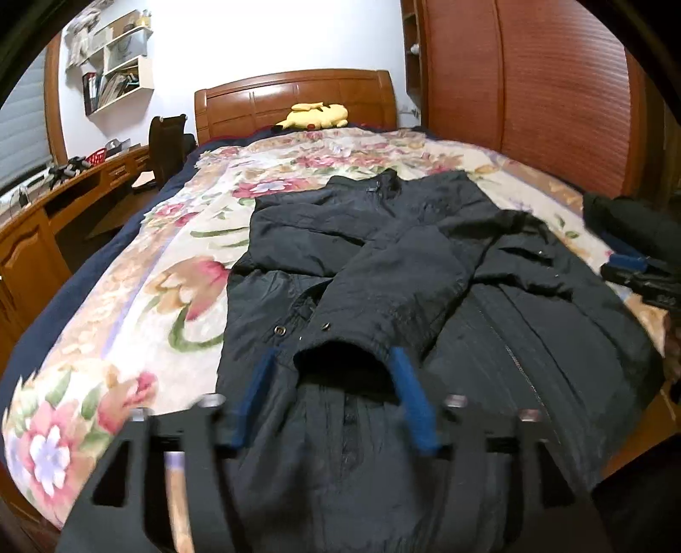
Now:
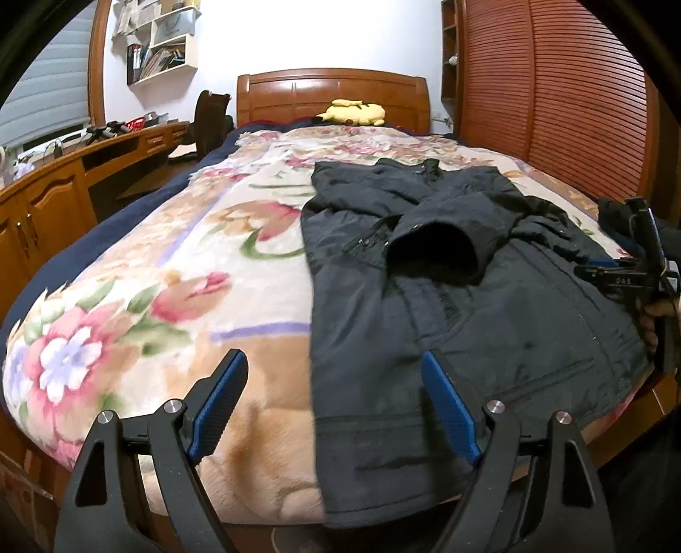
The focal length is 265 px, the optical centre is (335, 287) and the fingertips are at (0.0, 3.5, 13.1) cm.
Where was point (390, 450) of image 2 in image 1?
out of view
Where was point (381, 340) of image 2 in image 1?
[264, 493]
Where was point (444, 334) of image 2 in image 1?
[336, 484]
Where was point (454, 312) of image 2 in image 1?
[354, 455]
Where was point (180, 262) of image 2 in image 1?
[118, 354]
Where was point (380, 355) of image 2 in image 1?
[260, 511]
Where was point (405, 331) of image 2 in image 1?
[295, 477]
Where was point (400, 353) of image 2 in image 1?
[282, 510]
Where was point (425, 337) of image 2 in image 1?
[315, 489]
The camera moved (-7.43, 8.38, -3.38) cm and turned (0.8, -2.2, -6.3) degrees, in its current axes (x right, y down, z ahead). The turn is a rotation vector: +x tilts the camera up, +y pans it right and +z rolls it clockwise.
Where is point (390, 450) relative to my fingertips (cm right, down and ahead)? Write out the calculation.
Match in image 1: out of view, so can't triangulate
Depth ≈ 9.9 cm
Right of the camera ≈ 2.4 cm
Down from the camera ≈ 7.2 cm
From the fingertips = (right, down, depth) − fingertips = (2.4, 7.2, 9.9) − (0.0, 3.5, 13.1) = (2.4, 3.7, -3.2) cm
Is that point where the fingertips would close? no
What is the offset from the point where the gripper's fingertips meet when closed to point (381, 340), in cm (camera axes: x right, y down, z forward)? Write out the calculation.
Match in image 1: (264, 493)
Lens distortion: too large to triangulate
Depth ≈ 14.6 cm
Right of the camera = (x − centre x) × depth ÷ focal length = (381 − 335) × 14.6 ÷ 265 = 2.5 cm
Down from the camera = (y − centre y) × depth ÷ focal length = (340 − 287) × 14.6 ÷ 265 = 2.9 cm
From the fingertips = (right, down, depth) − fingertips = (2.5, 2.9, 14.6) − (0.0, 3.5, 13.1) = (2.5, -0.6, 1.5) cm
Is that point where the fingertips would close? no
